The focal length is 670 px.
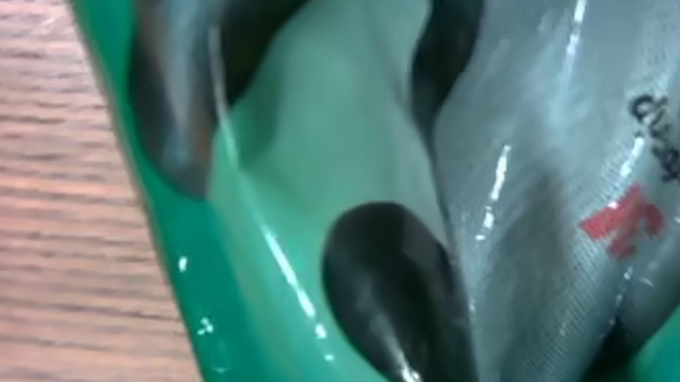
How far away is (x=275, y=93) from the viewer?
0.261ft

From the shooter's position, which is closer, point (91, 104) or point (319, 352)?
point (319, 352)

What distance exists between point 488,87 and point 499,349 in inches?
1.28

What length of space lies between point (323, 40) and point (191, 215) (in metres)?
0.026

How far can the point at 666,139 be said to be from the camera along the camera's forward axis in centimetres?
7.8

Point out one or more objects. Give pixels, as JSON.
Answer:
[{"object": "crumpled green film", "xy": [643, 246]}]

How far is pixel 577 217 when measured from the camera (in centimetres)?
8.0

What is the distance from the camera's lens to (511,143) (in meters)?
0.080

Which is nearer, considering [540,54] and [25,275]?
[540,54]

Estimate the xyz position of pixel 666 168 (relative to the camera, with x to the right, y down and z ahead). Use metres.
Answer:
(0.040, -0.003, 0.078)

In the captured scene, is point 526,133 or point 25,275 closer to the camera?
point 526,133

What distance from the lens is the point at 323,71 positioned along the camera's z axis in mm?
80

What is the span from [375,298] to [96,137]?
49 millimetres

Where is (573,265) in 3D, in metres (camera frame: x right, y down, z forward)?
(0.029, 0.009, 0.080)

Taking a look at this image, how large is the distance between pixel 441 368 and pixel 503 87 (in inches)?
1.36

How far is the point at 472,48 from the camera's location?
81mm

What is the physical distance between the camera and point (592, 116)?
0.079m

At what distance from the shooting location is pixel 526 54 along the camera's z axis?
0.261ft
